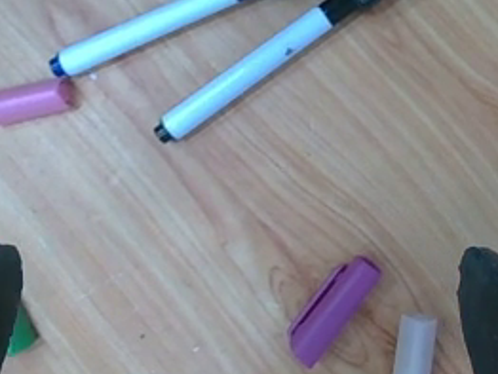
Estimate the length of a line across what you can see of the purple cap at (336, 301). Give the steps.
True size ≈ 4.1 cm
Opposite edges: (294, 355), (369, 261)
Size in pixels = √((369 - 294)² + (355 - 261)²) = 120 px
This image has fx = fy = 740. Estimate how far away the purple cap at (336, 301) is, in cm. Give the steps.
Distance from the camera = focal length × true size / size in pixels = 740 × 4.1 / 120 = 25.3 cm
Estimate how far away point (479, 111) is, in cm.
24.9
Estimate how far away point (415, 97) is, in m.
0.252
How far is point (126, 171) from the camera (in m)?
0.269
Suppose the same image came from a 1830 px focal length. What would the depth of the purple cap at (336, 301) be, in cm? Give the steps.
Distance from the camera = focal length × true size / size in pixels = 1830 × 4.1 / 120 = 62.5 cm
